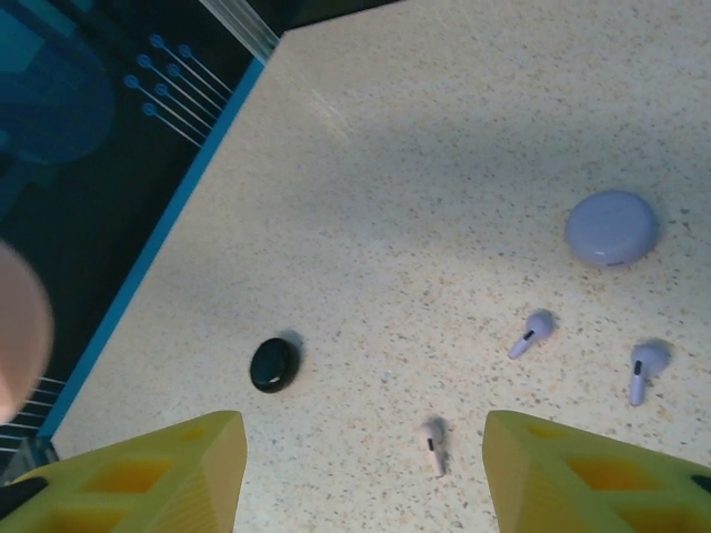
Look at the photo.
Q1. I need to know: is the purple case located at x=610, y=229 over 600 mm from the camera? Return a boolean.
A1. false

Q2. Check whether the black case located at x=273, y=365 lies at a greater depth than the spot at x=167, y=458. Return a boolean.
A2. true

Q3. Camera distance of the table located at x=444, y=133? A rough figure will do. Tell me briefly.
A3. 398 mm or so.

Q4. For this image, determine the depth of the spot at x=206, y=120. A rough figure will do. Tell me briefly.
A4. About 724 mm from the camera.

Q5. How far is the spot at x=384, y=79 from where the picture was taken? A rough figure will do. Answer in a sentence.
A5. It's 489 mm away.

